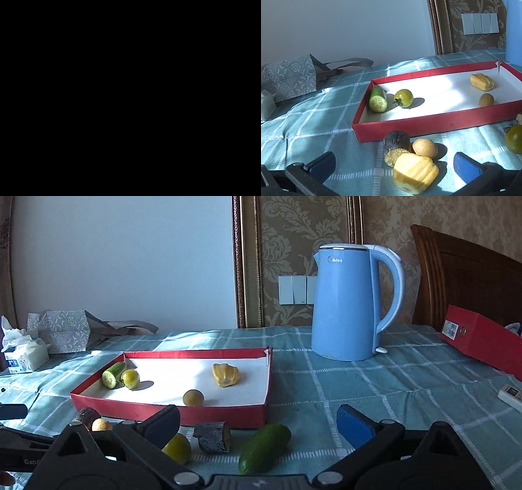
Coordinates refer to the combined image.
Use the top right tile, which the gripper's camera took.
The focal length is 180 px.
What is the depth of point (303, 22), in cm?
67.5
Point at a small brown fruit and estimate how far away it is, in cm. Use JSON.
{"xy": [486, 100], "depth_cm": 26.2}
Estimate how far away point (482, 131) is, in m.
0.235
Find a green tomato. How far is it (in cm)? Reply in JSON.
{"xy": [517, 139], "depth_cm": 17.1}
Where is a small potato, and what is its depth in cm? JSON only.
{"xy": [425, 148], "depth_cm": 20.3}
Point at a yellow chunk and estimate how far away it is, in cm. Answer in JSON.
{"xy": [416, 173], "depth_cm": 17.1}
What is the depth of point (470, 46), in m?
0.674
